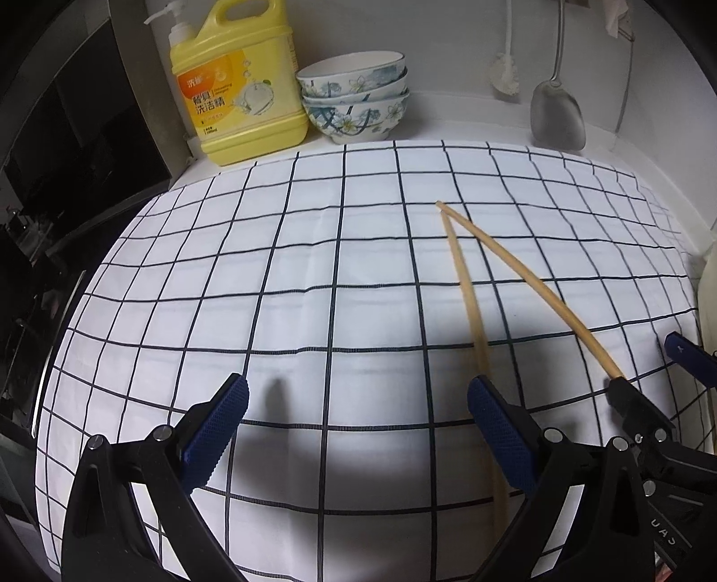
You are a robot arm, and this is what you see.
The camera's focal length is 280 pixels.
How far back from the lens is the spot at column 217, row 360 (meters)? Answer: about 0.138 m
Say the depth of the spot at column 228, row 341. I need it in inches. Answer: about 5.7 in
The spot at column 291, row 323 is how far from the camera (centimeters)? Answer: about 14.7 cm
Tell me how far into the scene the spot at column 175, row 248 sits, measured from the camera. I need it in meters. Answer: about 0.200 m
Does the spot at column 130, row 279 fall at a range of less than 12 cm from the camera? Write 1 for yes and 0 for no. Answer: 0
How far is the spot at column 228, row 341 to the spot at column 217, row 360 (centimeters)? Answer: about 1.3 cm
